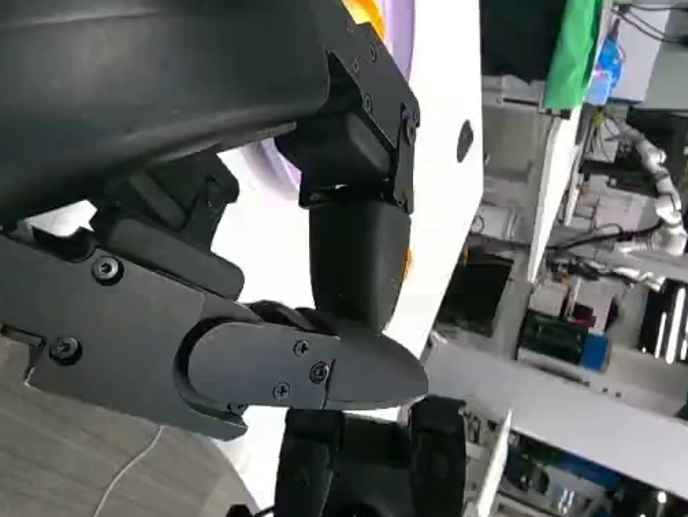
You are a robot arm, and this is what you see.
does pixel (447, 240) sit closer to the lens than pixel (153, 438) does Yep.
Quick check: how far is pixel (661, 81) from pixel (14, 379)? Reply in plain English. Taking depth into account, pixel (661, 81) and pixel (14, 379) are 163 cm apart.
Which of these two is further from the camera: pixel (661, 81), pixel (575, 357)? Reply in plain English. Of pixel (661, 81) and pixel (575, 357), the one sitting further away is pixel (575, 357).
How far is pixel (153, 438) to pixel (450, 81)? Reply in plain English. Pixel (153, 438) and pixel (450, 81) sit about 128 cm from each other.
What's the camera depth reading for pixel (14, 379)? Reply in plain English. From where the picture was taken, pixel (14, 379) is about 105 cm away.
